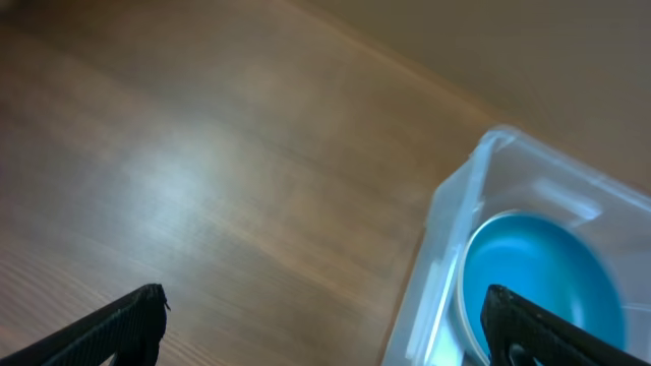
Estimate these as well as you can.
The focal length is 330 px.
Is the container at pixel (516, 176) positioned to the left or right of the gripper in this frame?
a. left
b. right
b
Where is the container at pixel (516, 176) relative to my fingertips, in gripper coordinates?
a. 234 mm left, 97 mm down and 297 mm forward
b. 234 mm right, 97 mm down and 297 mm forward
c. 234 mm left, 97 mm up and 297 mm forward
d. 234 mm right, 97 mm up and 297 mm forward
b
